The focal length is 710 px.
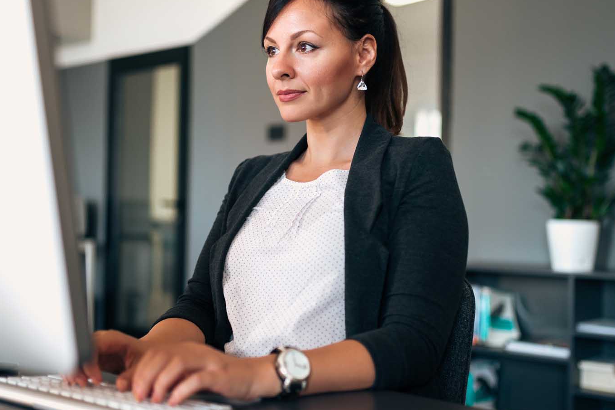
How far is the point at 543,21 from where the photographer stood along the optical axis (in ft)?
11.4

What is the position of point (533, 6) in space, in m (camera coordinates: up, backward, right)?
(0.98, -3.50, 1.12)

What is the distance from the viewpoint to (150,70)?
5.42m

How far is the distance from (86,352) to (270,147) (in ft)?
13.6

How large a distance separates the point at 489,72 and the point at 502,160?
1.52ft

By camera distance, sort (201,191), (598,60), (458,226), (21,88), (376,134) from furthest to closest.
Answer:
(201,191) > (598,60) > (376,134) > (458,226) > (21,88)

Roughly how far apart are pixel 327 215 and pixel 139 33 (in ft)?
14.9

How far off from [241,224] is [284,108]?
258 millimetres

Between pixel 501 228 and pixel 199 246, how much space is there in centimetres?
226

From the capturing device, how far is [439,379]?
1.16 m

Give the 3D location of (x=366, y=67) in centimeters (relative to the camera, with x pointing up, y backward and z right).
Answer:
(30, -156, 13)

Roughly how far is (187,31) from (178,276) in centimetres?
177

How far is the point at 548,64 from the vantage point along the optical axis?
11.3 ft

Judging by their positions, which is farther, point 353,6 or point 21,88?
point 353,6

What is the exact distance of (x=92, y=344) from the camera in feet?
1.76

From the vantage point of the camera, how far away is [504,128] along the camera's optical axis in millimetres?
3597

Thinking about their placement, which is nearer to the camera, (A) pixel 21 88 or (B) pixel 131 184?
(A) pixel 21 88

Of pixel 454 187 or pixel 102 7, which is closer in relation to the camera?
pixel 454 187

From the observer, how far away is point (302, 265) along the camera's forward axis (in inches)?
50.6

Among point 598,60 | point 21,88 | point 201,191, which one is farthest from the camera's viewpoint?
point 201,191

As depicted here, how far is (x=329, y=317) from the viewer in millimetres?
1265

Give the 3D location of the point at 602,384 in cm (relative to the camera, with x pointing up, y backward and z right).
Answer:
(-74, -294, 122)

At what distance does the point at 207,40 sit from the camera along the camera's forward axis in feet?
16.5
